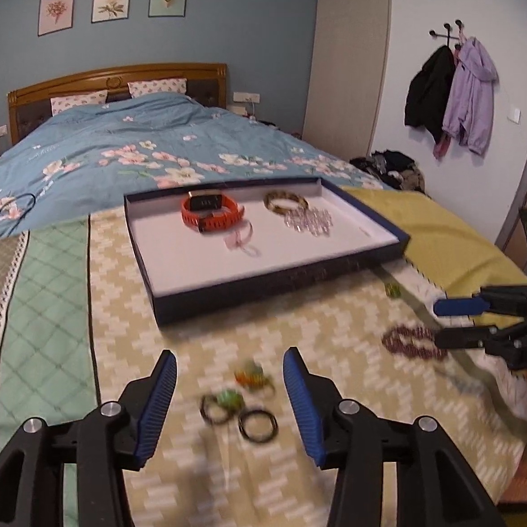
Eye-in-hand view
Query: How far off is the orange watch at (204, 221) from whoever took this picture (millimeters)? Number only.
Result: 289
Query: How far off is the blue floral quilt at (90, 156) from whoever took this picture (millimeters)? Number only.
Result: 664
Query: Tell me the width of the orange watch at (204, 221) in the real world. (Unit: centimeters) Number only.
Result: 7.1
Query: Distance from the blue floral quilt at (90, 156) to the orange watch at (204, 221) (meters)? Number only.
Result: 0.611
